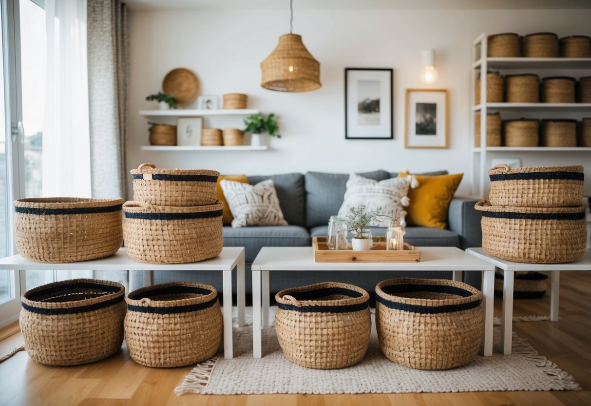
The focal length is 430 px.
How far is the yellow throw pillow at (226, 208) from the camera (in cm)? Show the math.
Endpoints: (229, 175), (229, 225)
Actual size: about 35.8 cm
Size in pixels = 225 - 175 = 50 px
Distance = focal length * actual size / size in pixels = 430 * 35.8 / 50 = 307.9 cm
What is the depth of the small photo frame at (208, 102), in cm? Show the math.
Endpoints: (197, 102), (218, 102)
Actual size: about 18.2 cm
Size in pixels = 218 - 197 = 21 px
Distance = focal length * actual size / size in pixels = 430 * 18.2 / 21 = 372.7 cm
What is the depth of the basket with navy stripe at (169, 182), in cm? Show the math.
Endpoints: (132, 182), (216, 190)
Actual size: about 35.1 cm
Size in pixels = sqrt((216 - 132)^2 + (190 - 182)^2) = 84 px
Distance = focal length * actual size / size in pixels = 430 * 35.1 / 84 = 179.7 cm
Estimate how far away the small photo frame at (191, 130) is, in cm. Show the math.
Endpoints: (189, 117), (189, 146)
Actual size: about 24.5 cm
Size in pixels = 146 - 117 = 29 px
Distance = focal length * actual size / size in pixels = 430 * 24.5 / 29 = 363.3 cm
